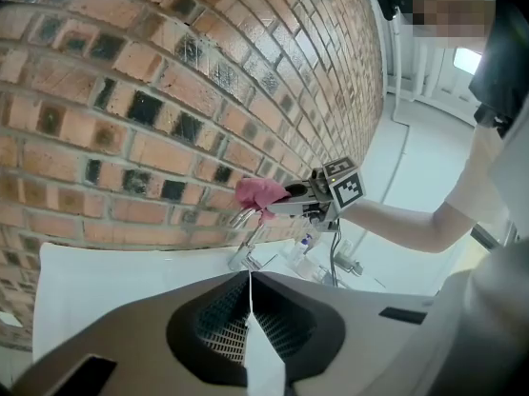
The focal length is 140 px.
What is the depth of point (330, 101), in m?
0.454
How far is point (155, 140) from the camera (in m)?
0.203
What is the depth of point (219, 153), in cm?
29.4
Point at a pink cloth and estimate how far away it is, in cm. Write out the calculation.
Position in the image: (253, 193)
Edges: (248, 208), (272, 180)
Size in pixels = √((272 - 248)² + (208 - 180)²) = 37 px
Real size ≈ 7.9 cm
Depth = focal length × real size / size in pixels = 140 × 7.9 / 37 = 29.9 cm
